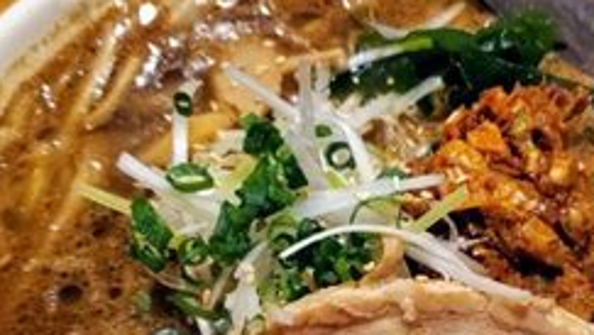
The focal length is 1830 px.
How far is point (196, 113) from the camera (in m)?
0.348
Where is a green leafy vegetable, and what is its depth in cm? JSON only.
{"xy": [458, 59], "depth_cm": 34.4}
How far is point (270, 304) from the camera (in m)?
0.303
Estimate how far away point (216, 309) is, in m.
0.310
